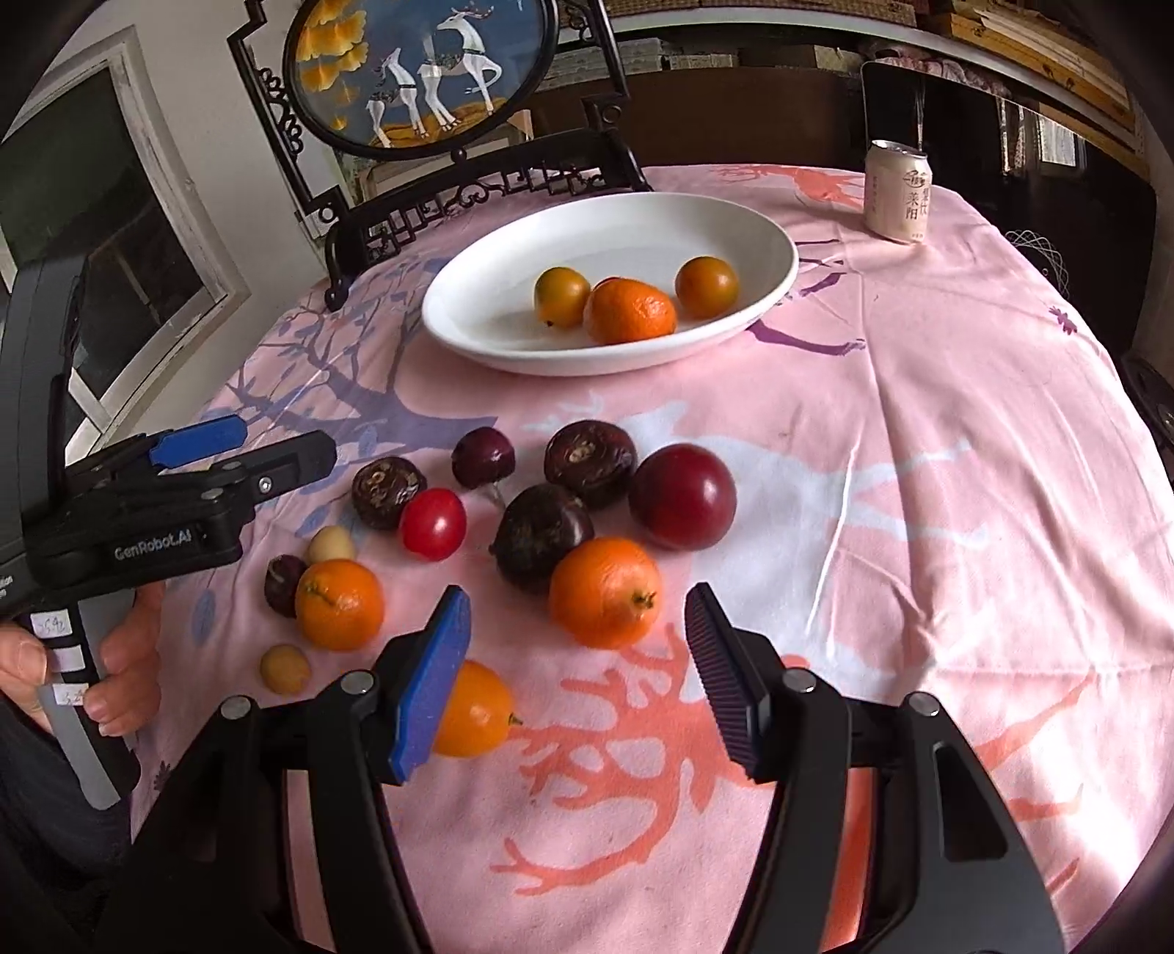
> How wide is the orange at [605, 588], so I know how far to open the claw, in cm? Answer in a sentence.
The real-world width of the orange at [605, 588] is close to 3.5cm.
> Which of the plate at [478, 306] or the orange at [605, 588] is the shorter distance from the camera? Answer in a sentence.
Looking at the plate at [478, 306] and the orange at [605, 588], what sits nearer the lens is the orange.
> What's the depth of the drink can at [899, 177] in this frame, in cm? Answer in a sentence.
The z-distance from the camera to the drink can at [899, 177] is 24.1cm.
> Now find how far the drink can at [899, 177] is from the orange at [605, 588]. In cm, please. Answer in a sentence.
Taking depth into account, the orange at [605, 588] and the drink can at [899, 177] are 39.8cm apart.
